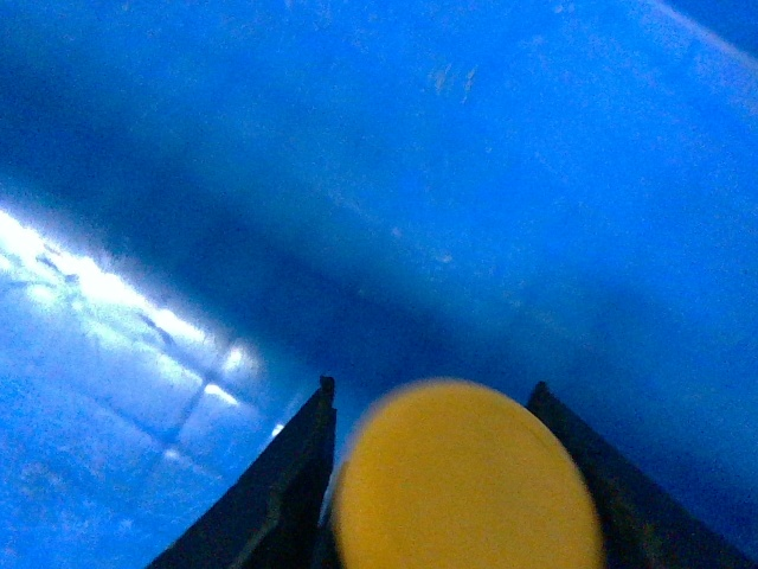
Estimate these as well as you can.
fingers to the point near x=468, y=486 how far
1.4 inches
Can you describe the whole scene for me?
The view is filled by a blue, slightly scuffed surface, with a bright glare and some darker lines at the left. At the bottom, a smooth, rounded orange-yellow object sits out of focus between two dark shapes that look like gripper fingers.
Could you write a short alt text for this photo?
A blurry rounded orange object between two dark gripper fingers, close to a scuffed blue surface.
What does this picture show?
It shows a close view of a shiny blue surface with a rounded orange-yellow object and dark gripper fingers at the bottom edge.
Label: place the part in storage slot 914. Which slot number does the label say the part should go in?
Slot 914
